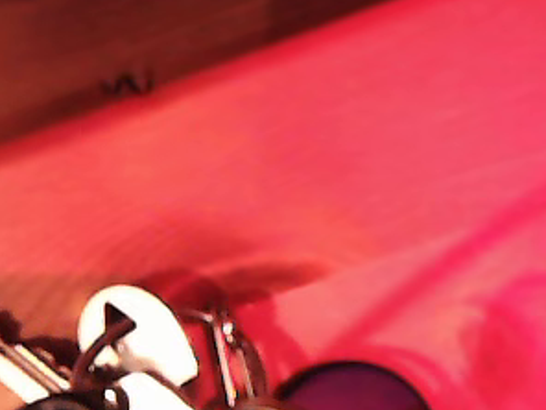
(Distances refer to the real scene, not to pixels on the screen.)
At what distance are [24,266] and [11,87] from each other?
0.033m

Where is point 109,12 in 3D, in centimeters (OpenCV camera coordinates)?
(-2.9, -3.5, 16.0)

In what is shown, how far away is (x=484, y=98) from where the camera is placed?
0.151 metres

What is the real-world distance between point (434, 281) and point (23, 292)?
0.074 m

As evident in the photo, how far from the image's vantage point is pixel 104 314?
146 mm

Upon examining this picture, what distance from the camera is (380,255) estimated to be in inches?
5.82

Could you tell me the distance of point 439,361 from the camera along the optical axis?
14.4 cm

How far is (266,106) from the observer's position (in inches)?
6.09

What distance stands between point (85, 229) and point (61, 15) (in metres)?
0.040

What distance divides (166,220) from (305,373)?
3.7cm

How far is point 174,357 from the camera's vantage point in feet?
0.469

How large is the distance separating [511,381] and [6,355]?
8.8cm

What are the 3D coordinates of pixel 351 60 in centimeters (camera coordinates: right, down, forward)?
(1.4, -2.6, 15.5)

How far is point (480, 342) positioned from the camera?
0.471 feet

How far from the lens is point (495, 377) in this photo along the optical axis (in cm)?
14.2

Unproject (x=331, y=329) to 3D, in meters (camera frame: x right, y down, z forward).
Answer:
(0.010, 0.022, 0.146)

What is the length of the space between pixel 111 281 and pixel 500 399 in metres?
0.072

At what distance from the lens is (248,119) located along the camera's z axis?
0.155m
